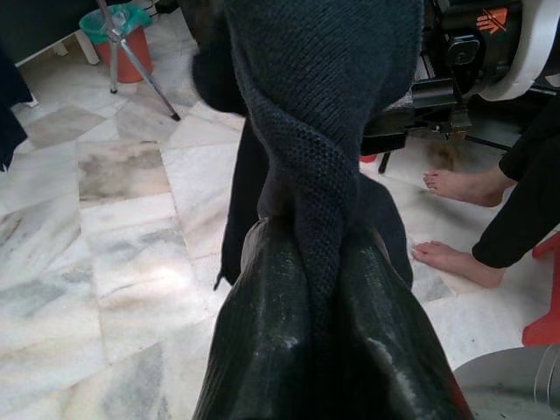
The camera depth at the surface at <429, 285> is 967 mm.
In the real scene, the surface at <136, 206> and the surface at <55, 257> are separated by 269 mm, point to point.
The range from the camera to the surface at <55, 257> is 1028 mm.
As far as I can tell, the surface at <75, 243> is 1056 mm from the camera.
The straight-line distance between the surface at <536, 50> and the surface at <47, 332> is 1098 mm.
